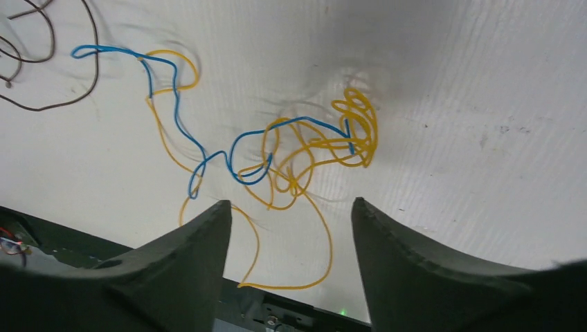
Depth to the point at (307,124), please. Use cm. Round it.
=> Around 20 centimetres
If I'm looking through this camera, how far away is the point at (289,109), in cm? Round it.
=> Around 20 centimetres
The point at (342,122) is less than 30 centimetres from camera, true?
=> Yes
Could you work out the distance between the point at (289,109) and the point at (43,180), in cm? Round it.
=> Around 35 centimetres
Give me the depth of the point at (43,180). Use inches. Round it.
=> Around 14 inches
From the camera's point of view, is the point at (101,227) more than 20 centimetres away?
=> Yes
